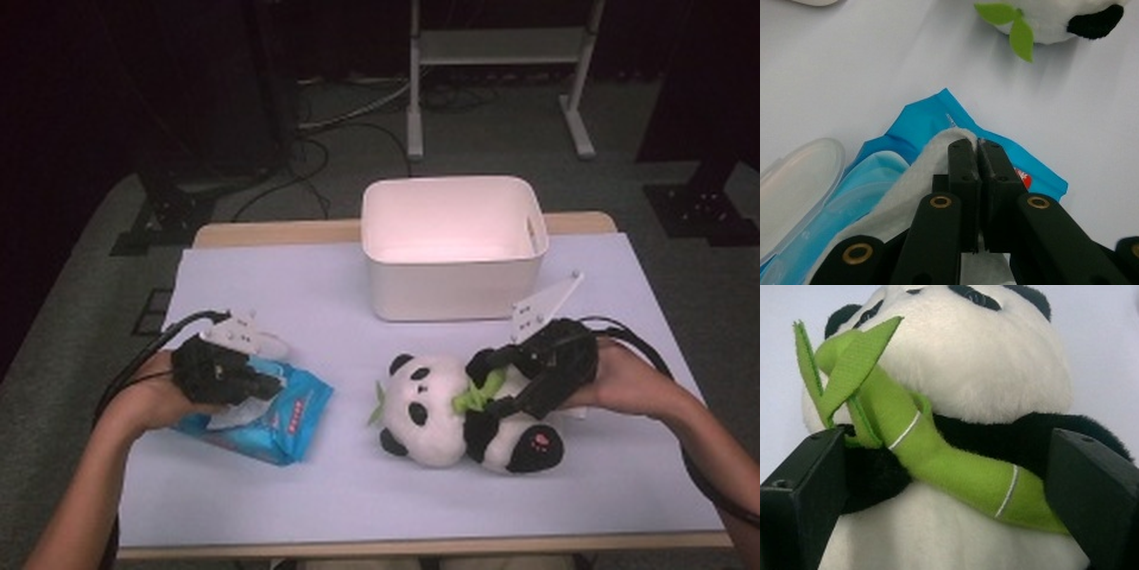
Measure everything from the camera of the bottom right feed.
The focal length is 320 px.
Query: From where the camera stands, is the spot at 868,516 or the spot at 772,508 closer? Answer in a sentence.
Result: In this photo, of the spot at 868,516 and the spot at 772,508, the one closer to the camera is the spot at 772,508.
Query: Distance between the green felt bamboo at 934,459 and the spot at 849,449 please
Answer in a sentence.
Result: From the green felt bamboo at 934,459 to the spot at 849,449 it is 0.028 m.
Query: Give me the range from the camera to the green felt bamboo at 934,459. Answer in a sentence.
Result: Relative to the camera, the green felt bamboo at 934,459 sits at a depth of 0.093 m.
Query: How far is the spot at 1110,415 to the spot at 897,405? Answer in a sentence.
Result: distance from the spot at 1110,415 to the spot at 897,405 is roughly 0.191 m
Query: Distance, the spot at 868,516 to the spot at 981,548? Answer in a sentence.
Result: Between the spot at 868,516 and the spot at 981,548, the distance is 0.043 m.
Query: From this vantage point, how far off is the spot at 981,548? Answer in a sentence.
Result: Seen from the camera, the spot at 981,548 lies at a depth of 0.113 m.
Query: 0.2 m: is the spot at 884,420 farther than that from the camera?
Result: no
